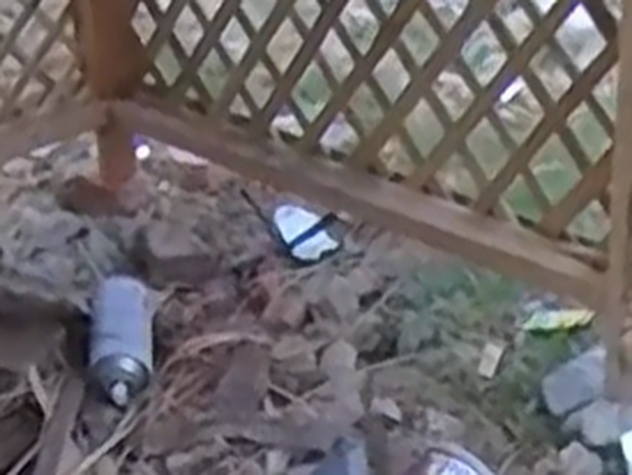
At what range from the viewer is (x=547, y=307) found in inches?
56.65

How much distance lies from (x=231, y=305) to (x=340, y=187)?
0.630 ft

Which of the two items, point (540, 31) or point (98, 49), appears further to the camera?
point (98, 49)

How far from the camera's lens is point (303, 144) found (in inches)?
57.62

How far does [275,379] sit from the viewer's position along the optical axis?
1.345 metres

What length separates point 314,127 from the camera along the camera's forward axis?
143.4 cm

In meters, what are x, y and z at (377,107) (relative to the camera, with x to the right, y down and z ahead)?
(0.063, -0.133, 1.358)

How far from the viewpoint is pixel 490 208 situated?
129.4cm

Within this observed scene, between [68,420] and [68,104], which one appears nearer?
[68,420]

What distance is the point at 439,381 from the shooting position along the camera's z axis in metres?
1.346

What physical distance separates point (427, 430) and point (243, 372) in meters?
0.214

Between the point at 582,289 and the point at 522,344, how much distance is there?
0.192m

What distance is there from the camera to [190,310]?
146.6 centimetres

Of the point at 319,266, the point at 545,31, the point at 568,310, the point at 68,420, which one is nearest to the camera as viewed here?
the point at 545,31

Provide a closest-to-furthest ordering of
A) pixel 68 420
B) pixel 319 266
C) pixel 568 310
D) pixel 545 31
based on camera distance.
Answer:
1. pixel 545 31
2. pixel 68 420
3. pixel 568 310
4. pixel 319 266

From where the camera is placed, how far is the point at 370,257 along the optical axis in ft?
5.122

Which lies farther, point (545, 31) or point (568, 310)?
point (568, 310)

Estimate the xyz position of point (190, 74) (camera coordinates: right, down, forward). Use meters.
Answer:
(-0.148, -0.191, 1.565)

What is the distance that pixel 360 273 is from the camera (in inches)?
60.38

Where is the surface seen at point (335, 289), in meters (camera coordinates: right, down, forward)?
(0.022, 0.060, 1.509)

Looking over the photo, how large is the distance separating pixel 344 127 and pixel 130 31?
0.359m

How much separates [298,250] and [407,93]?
33.2 centimetres

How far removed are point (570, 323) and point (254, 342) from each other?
1.108ft
